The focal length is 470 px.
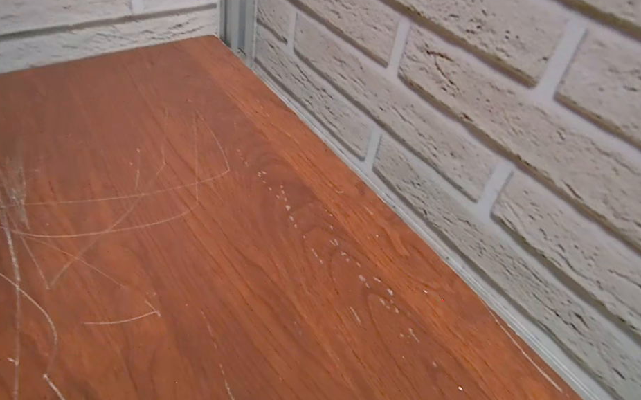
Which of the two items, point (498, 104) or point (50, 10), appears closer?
point (498, 104)

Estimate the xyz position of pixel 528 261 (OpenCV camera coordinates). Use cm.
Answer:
(14.4, 4.2, 35.1)

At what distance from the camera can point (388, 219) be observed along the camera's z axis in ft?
1.173

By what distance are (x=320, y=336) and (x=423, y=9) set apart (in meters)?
0.236

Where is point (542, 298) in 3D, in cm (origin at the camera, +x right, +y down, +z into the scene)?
(15.4, 6.7, 35.0)

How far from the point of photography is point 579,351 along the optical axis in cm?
33.8

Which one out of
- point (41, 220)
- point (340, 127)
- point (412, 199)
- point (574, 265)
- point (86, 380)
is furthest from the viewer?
point (340, 127)

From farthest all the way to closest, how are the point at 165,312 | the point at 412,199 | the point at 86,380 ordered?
the point at 412,199, the point at 165,312, the point at 86,380

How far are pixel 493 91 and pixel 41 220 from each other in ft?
1.045

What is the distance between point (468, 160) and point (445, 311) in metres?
0.116

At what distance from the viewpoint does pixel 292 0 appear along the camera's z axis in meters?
0.493

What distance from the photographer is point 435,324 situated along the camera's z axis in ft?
0.972

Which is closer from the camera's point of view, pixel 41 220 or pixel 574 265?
pixel 41 220

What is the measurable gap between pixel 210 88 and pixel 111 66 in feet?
0.342

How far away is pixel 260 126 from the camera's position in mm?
420

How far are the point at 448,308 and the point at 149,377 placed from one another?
18.7 cm

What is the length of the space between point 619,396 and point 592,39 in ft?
0.693

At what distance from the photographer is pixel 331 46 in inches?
18.13

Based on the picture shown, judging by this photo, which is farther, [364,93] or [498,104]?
[364,93]

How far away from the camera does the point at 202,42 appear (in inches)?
20.33

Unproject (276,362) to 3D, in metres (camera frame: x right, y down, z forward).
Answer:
(-0.026, 0.086, 0.258)

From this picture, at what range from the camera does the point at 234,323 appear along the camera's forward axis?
0.271 meters

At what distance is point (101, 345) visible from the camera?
0.244 metres
